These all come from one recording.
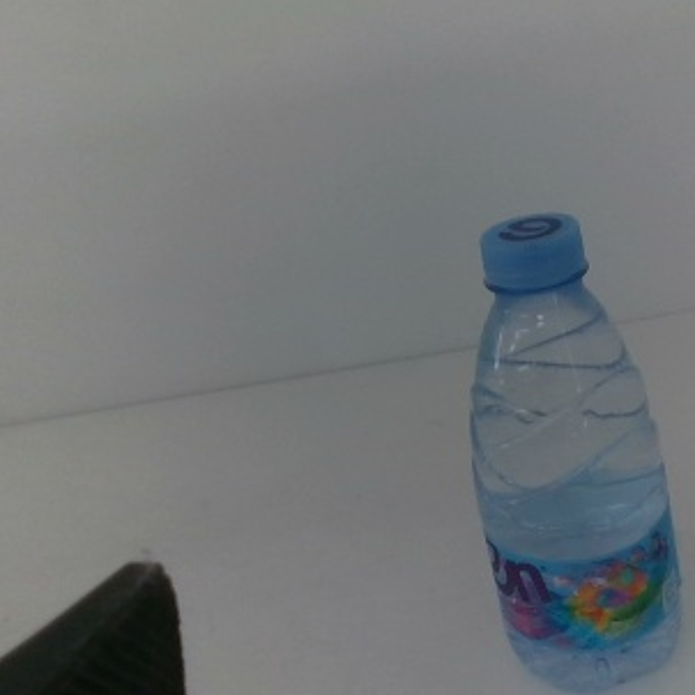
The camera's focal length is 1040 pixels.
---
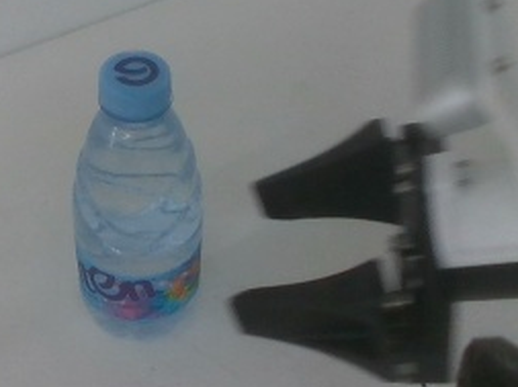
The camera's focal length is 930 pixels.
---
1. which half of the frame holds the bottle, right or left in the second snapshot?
left
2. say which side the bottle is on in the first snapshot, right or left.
right
